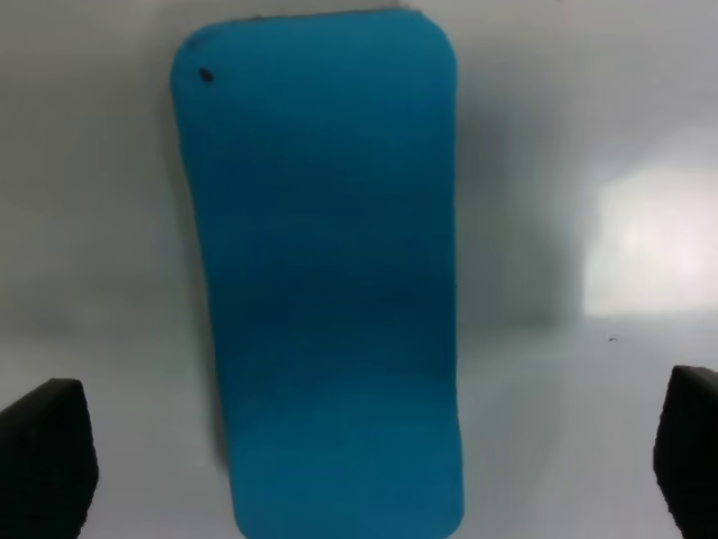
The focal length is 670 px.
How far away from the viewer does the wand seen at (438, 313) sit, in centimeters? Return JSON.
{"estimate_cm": null}
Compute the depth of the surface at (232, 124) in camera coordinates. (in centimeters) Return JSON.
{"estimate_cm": 12.0}
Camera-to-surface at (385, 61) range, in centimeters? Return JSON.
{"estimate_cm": 11.5}
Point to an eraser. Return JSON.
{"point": [325, 280]}
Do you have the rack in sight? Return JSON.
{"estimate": false}
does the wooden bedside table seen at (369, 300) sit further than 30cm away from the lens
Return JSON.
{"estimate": null}
